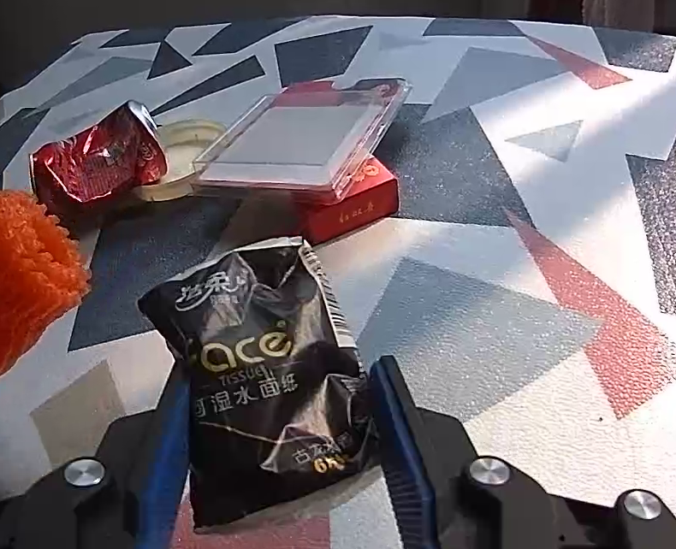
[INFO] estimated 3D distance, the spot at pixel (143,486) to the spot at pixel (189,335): 0.044m
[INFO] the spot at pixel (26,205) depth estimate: 0.168m
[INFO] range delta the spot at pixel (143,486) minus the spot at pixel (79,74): -0.505m
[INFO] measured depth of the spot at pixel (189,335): 0.114m
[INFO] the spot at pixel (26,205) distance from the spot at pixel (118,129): 0.199m
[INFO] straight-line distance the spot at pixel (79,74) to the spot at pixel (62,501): 0.657m
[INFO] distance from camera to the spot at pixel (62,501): 0.067m
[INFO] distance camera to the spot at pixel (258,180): 0.295m
